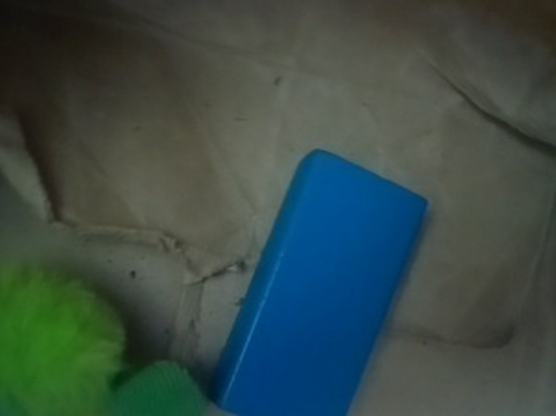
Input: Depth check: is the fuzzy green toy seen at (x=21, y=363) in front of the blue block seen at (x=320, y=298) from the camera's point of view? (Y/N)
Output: Y
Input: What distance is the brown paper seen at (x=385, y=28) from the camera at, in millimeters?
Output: 163 millimeters
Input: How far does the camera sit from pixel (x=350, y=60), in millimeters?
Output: 166 millimeters
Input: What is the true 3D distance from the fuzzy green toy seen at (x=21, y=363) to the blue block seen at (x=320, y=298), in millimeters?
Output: 65 millimeters
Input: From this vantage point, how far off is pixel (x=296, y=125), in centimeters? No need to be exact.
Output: 16 centimeters
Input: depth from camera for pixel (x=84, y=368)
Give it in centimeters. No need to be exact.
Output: 11 centimeters
